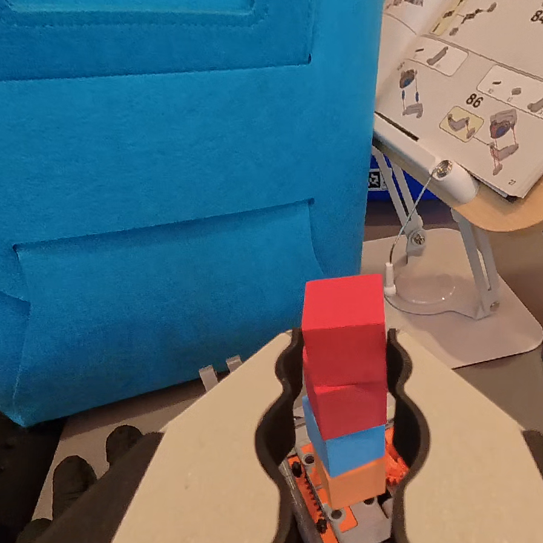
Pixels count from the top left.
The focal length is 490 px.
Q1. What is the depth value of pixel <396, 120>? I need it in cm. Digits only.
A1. 37.9

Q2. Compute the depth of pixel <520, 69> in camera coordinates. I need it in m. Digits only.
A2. 0.314

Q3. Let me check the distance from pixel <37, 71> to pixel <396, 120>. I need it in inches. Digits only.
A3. 8.8

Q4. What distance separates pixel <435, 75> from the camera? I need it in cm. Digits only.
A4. 36.9

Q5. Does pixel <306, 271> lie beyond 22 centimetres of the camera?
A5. Yes

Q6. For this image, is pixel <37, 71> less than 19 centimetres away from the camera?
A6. No

